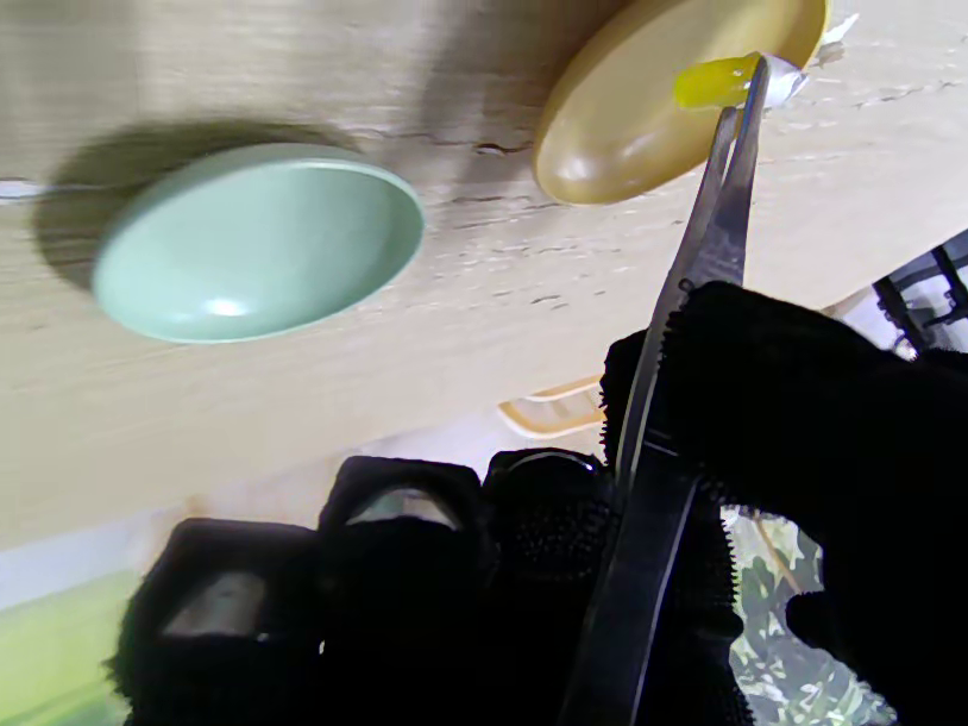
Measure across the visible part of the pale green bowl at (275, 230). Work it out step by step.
Actual size ≈ 9.4 cm
Edges: (93, 274), (422, 208)
Apparent size = √((422 - 93)² + (274 - 208)²) = 336 px
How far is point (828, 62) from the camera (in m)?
0.256
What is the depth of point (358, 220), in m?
0.219
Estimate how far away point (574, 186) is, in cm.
23.5
